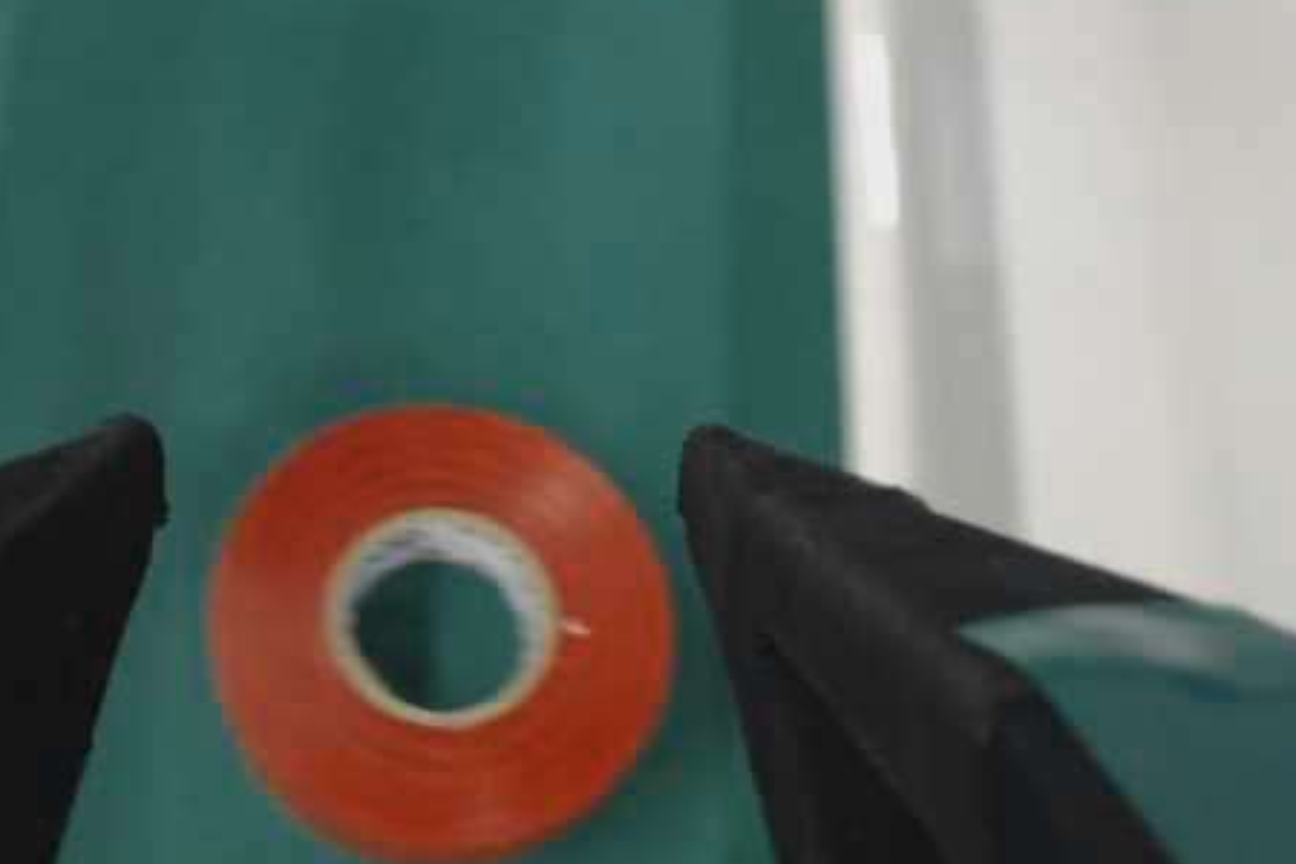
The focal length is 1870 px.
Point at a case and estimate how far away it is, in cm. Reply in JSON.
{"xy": [1136, 119], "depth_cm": 37.5}
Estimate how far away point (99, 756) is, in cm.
30.4
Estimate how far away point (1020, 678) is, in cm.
9.2
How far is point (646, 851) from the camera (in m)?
0.30
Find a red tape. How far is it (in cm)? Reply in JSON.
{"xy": [439, 770], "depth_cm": 29.0}
